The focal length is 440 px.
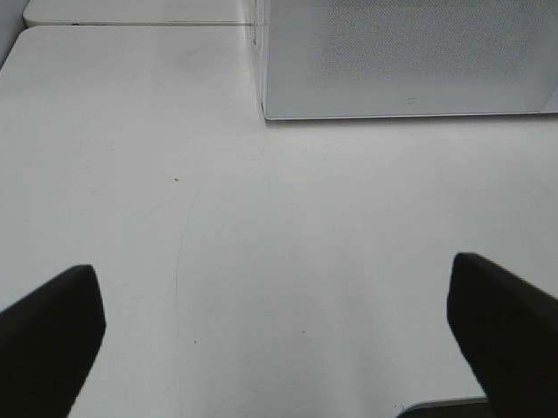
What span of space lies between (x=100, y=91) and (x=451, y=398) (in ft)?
1.70

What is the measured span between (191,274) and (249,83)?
30.2cm

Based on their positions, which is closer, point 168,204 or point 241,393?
point 241,393

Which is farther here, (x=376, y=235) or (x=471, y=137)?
(x=471, y=137)

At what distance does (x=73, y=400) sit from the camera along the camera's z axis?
0.355 feet

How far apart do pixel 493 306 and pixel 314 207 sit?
360 mm

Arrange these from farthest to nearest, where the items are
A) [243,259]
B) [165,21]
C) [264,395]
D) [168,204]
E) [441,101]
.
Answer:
[165,21], [441,101], [168,204], [243,259], [264,395]

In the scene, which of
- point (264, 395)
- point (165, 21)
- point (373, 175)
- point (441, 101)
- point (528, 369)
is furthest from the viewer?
point (165, 21)

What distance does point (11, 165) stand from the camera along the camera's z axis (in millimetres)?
476

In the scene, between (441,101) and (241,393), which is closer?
(241,393)

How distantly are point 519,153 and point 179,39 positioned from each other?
493 mm

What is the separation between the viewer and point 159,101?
558mm

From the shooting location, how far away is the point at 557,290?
41.4cm

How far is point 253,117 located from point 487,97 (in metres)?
0.29

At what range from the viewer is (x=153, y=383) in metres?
0.34

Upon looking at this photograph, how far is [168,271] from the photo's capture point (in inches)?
15.90

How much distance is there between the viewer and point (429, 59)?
48.4 centimetres

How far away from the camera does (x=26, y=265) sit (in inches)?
15.78

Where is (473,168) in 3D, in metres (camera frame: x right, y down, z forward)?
(0.225, -0.047, 0.509)

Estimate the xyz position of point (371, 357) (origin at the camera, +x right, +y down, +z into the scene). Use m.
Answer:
(0.075, 0.121, 0.365)

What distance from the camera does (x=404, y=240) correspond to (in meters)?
0.44

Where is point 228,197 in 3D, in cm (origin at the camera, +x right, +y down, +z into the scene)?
(-5.4, -1.2, 46.3)

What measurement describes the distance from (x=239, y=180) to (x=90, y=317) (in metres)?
0.37
